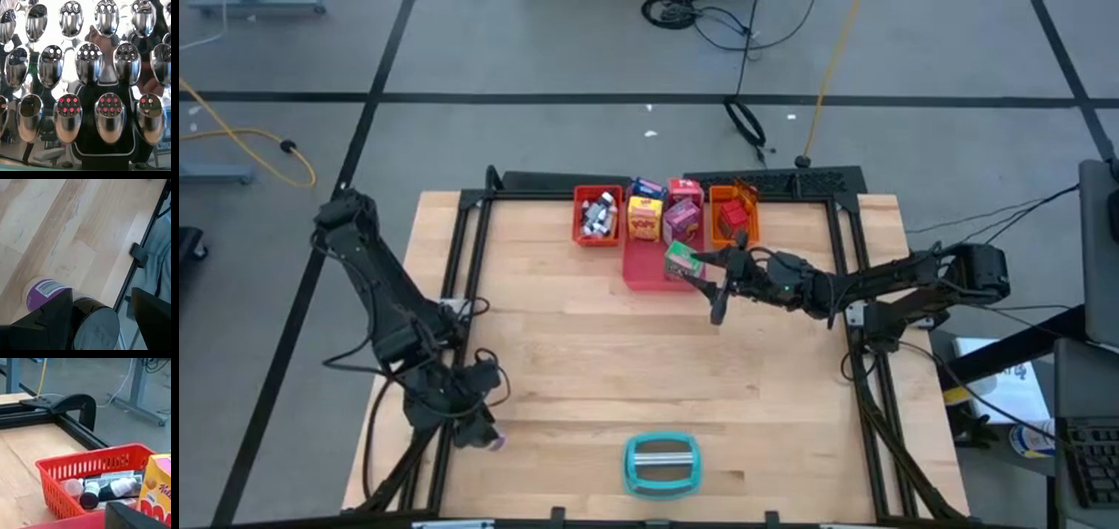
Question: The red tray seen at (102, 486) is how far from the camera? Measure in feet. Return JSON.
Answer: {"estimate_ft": 1.3}

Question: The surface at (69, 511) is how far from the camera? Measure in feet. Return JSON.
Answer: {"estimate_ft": 1.2}

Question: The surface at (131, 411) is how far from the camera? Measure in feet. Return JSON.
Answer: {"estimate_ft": 10.7}

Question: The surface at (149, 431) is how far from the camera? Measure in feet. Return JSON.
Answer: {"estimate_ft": 9.5}

